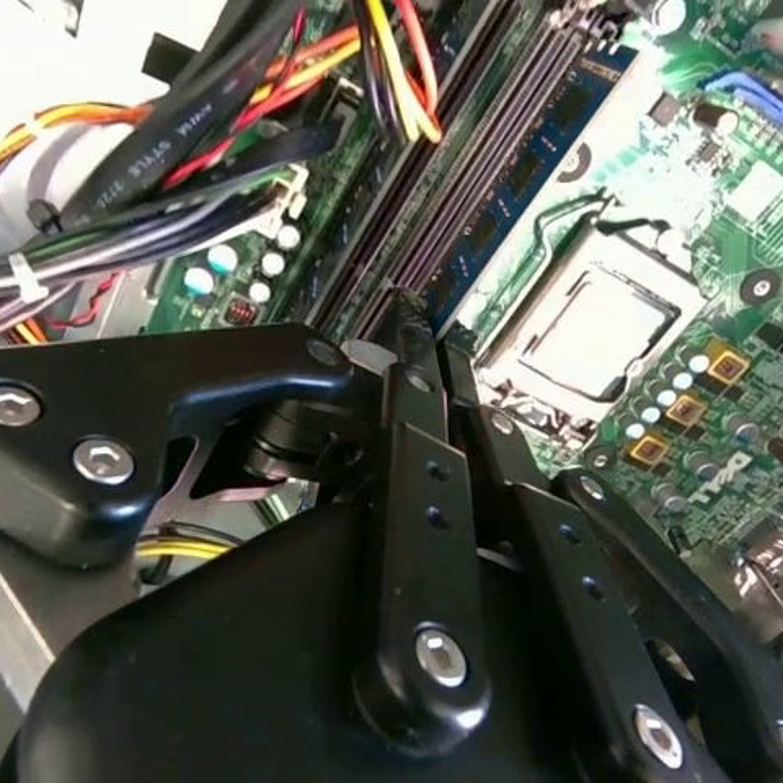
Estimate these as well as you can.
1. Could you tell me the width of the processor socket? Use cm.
about 5.5 cm
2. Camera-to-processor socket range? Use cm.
about 18.9 cm
